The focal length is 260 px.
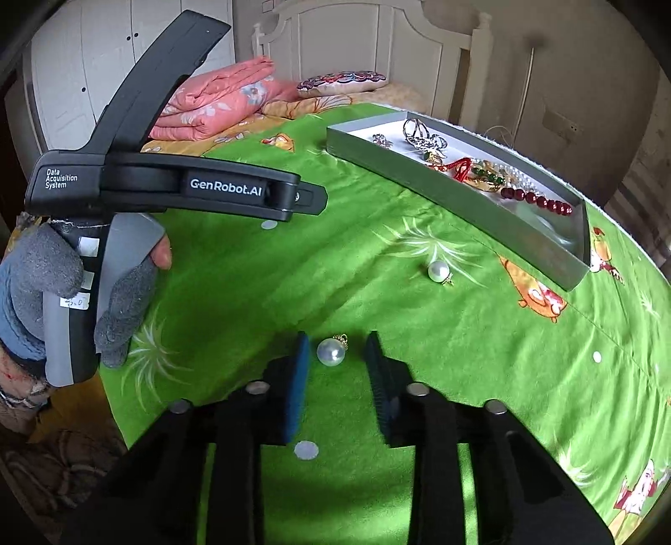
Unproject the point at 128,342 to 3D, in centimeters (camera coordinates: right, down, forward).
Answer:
(-13.3, 4.1, 12.0)

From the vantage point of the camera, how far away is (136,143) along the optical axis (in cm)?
7.2

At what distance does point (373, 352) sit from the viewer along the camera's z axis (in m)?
0.105

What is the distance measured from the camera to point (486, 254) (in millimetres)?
175

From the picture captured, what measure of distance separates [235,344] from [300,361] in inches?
2.01

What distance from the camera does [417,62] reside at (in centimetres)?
78.4

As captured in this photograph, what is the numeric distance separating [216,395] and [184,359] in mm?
30

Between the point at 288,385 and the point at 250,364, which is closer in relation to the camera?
the point at 288,385

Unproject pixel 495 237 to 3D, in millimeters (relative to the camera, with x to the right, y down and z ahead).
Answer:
(131, -33, 185)

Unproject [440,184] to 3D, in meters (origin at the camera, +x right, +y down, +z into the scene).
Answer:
(0.088, -0.079, 0.197)

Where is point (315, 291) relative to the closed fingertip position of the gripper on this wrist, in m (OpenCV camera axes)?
(-0.014, -0.028, 0.024)

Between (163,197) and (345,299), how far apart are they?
0.109 m

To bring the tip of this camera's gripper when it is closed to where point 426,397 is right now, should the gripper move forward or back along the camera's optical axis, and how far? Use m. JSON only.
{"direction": "back", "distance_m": 0.057}

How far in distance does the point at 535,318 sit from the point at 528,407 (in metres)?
0.064

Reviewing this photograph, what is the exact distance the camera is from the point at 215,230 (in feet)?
0.622

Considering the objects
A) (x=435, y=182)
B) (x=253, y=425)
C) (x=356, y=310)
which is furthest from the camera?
(x=435, y=182)

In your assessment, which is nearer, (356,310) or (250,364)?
(250,364)

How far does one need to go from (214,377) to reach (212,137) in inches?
39.88

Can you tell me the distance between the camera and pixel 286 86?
0.997m

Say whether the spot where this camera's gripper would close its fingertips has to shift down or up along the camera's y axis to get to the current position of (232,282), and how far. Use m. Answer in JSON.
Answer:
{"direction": "up", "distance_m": 0.033}

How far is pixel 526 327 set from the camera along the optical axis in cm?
13.4

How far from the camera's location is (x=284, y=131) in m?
0.328

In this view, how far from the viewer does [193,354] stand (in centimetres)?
12.4

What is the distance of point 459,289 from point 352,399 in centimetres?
9.6

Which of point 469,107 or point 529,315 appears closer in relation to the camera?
point 529,315

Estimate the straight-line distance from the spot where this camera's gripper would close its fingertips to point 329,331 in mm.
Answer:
11

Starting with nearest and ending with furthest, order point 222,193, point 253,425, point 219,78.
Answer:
point 253,425
point 222,193
point 219,78
